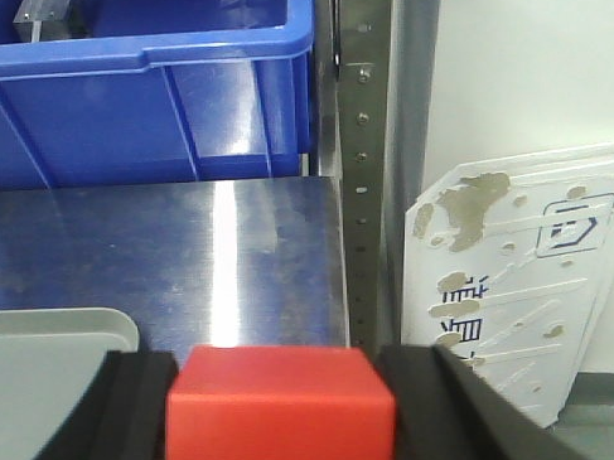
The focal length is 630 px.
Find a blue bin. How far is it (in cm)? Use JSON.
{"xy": [187, 86], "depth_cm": 48.1}
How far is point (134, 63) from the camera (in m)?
0.454
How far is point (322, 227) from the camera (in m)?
0.491
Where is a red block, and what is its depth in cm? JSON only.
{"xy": [279, 435], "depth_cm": 9.2}
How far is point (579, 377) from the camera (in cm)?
112.8
